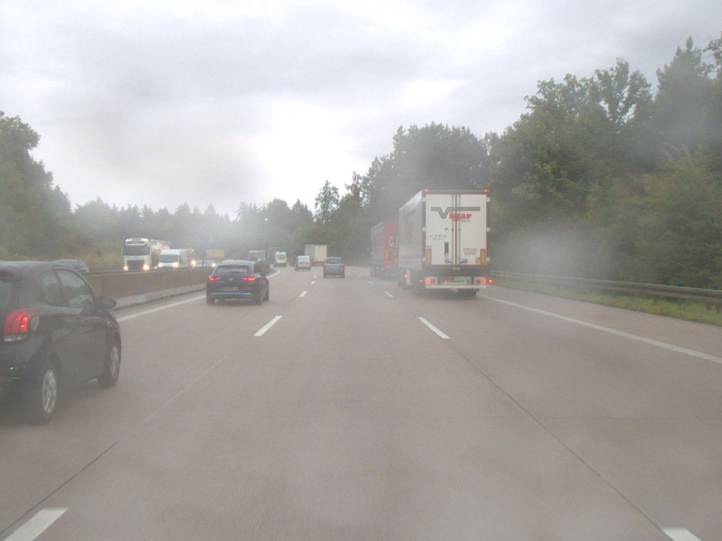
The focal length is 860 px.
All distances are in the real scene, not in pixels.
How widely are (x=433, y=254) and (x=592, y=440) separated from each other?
24331 mm

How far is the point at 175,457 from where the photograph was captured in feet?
22.0

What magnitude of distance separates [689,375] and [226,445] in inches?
275

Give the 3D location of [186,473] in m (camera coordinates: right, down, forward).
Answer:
(-1.26, 1.39, 6.21)

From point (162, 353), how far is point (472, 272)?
62.8 feet

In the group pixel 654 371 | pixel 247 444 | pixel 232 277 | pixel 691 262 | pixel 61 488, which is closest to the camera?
pixel 61 488

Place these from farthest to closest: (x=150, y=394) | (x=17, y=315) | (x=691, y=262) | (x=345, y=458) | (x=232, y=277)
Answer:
(x=691, y=262)
(x=232, y=277)
(x=150, y=394)
(x=345, y=458)
(x=17, y=315)

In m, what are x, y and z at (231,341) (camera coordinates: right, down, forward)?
(-2.39, 1.25, 15.95)

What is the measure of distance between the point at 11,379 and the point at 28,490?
0.82 metres

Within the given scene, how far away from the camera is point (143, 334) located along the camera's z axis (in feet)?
56.8

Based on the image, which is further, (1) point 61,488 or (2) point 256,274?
(2) point 256,274

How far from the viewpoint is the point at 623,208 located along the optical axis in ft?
131

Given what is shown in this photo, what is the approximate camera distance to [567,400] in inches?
371

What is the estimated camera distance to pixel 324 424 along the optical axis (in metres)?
7.97

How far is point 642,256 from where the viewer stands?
3562 cm

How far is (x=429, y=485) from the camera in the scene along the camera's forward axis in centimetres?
589

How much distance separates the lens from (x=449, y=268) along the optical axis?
31609 mm

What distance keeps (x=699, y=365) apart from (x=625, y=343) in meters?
3.11

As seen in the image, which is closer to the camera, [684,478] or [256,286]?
[684,478]

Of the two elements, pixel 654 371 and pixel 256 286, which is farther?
pixel 256 286

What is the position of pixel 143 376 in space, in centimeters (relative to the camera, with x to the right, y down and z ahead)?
(-286, 132, 1130)

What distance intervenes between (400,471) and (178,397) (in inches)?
155

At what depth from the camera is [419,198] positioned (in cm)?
3159
